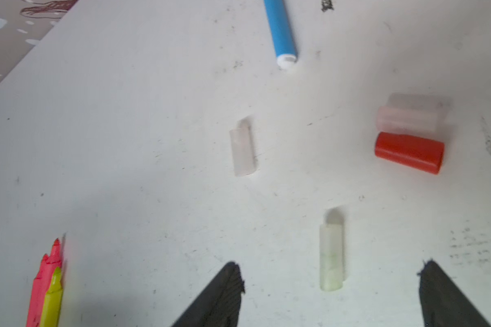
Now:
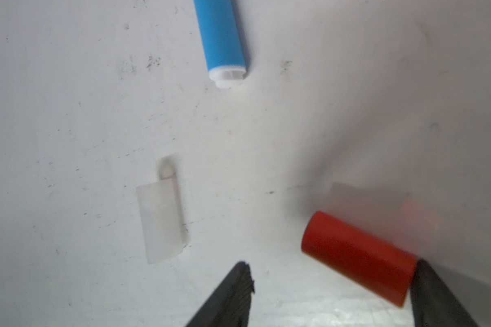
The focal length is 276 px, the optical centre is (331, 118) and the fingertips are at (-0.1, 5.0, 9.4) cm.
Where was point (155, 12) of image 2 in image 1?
[240, 36]
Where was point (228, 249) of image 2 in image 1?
[284, 165]
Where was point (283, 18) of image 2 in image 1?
[316, 29]
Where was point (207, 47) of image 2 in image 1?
[275, 43]
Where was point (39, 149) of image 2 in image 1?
[151, 132]
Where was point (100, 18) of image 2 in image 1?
[203, 44]
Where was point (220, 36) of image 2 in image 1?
[282, 38]
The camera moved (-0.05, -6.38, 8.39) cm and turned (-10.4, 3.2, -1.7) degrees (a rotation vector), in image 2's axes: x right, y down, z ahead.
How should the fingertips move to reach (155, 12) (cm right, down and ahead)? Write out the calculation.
In image 1: (240, 36)
Lens distortion: small
Corrected for the turn = (240, 36) rotated by (10.4, -3.2, 1.7) degrees = (218, -28)
Shift in x = 218 − 155 = 63 px
Pixels from centre = 218 − 331 = -113 px
Depth = (focal length × move right − pixels from centre × move ahead) ÷ shift = (276 × (-0.05) − (-113) × 8.39) ÷ 63 = (-13.8 − (-948.07)) ÷ 63 = 934.27 ÷ 63 = 14.8 cm
Right of the camera ≈ -9.5 cm
Down from the camera ≈ -5.3 cm
From the fingertips = (right, down, depth) − fingertips = (-9.5, -5.3, 14.8) − (-0.1, 5.0, 9.4) = (-9.4, -10.3, 5.4) cm
Is that point where the fingertips would close? no
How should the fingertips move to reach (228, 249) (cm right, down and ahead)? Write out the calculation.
In image 1: (284, 165)
Lens distortion: small
Corrected for the turn = (284, 165) rotated by (10.4, -3.2, 1.7) degrees = (268, 113)
Shift in y = 113 − 249 = -136 px
Pixels from centre = 113 − 118 = -5 px
Depth = (focal length × move down − pixels from centre × move ahead) ÷ shift = (276 × (-6.38) − (-5) × 8.39) ÷ (-136) = (-1760.88 − (-41.95)) ÷ (-136) = -1718.93 ÷ (-136) = 12.6 cm
Right of the camera ≈ -4.7 cm
Down from the camera ≈ 5.6 cm
From the fingertips = (right, down, depth) − fingertips = (-4.7, 5.6, 12.6) − (-0.1, 5.0, 9.4) = (-4.6, 0.6, 3.2) cm
Is that point where the fingertips would close? no
